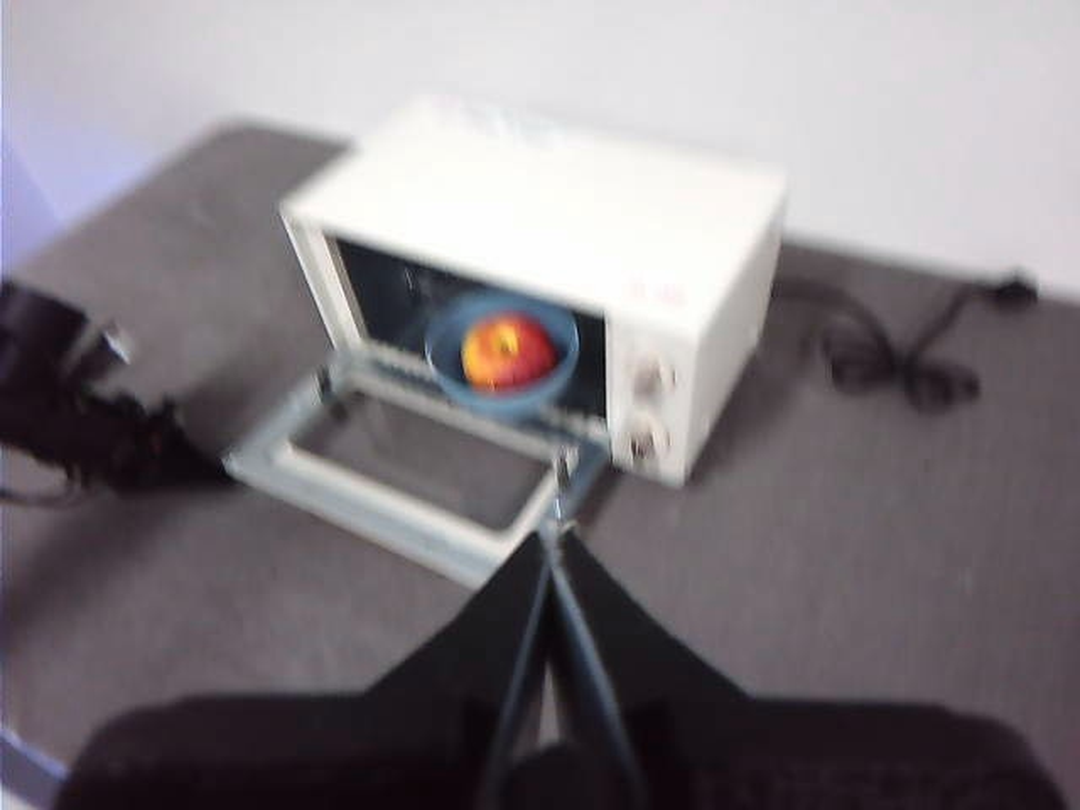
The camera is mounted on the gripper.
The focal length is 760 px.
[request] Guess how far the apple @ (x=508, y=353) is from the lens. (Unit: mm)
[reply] Around 565 mm.
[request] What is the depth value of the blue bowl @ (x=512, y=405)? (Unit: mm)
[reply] Around 554 mm.
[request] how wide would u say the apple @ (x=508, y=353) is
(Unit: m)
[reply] Around 0.07 m.
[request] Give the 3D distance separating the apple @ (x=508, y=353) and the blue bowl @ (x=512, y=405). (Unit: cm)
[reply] Around 4 cm.
